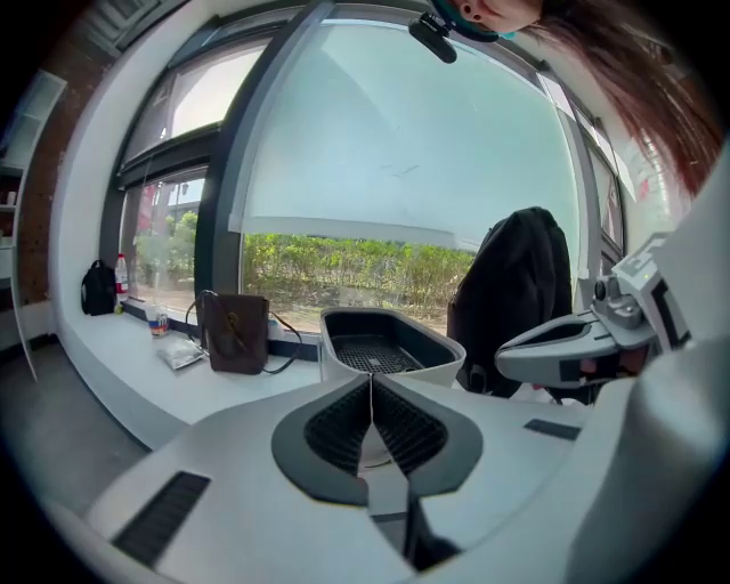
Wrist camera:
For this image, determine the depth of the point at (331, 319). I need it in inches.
Estimated at 13.4 in.
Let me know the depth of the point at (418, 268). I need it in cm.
53.1 cm, roughly.
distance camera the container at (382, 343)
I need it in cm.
Close to 34.0 cm.
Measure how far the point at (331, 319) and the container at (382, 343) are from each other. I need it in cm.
Around 11.5 cm, point to point.
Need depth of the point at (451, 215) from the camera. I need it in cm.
Its depth is about 49.4 cm.
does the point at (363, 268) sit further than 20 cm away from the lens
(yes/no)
Yes
